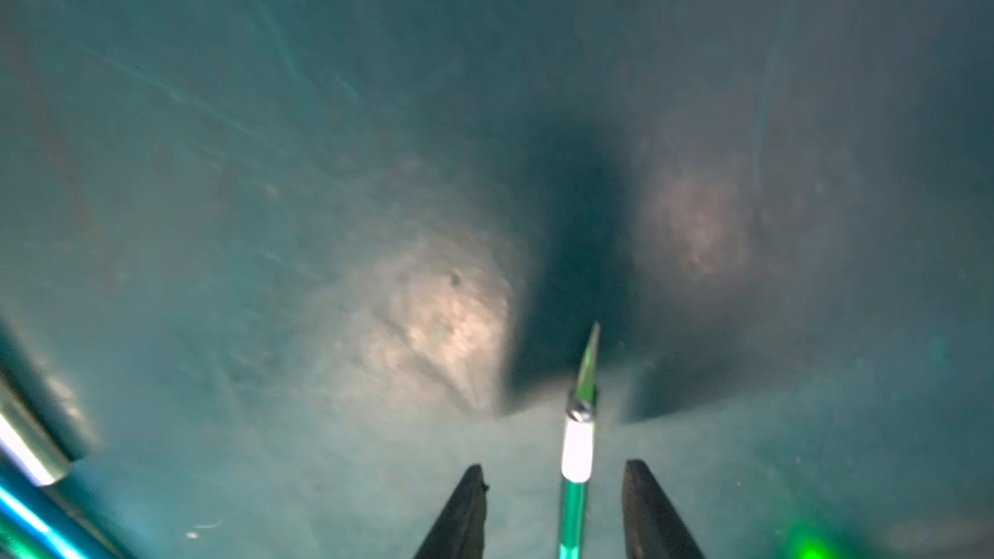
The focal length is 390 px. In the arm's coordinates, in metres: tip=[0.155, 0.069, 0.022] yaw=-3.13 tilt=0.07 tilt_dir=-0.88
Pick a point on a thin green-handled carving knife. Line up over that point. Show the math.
Thin green-handled carving knife: at (571, 510)
Going straight down, the gripper lands at: (552, 434)
Error right in the image ≈ 0.006 m
Error up in the image ≈ -0.026 m
Image right, in the arm's axes = (cos(yaw), sin(yaw)) = (cos(-3.13), sin(-3.13)) = (-1.000, -0.012)
Image up, in the arm's axes = (-sin(yaw), cos(yaw)) = (0.012, -1.000)
Move = error right * image right + error up * image up = 0.006 * (-1.000, -0.012) + (-0.026) * (0.012, -1.000) = (-0.006, 0.026) m
Goal = tip + move = (0.155, 0.069) + (-0.006, 0.026) = (0.149, 0.095) m
Length of the move = sqrt((-0.006)^2 + 0.026^2) = 0.027 m
Already lined up (within 0.02 m)? 0.027 >= 0.02, so no
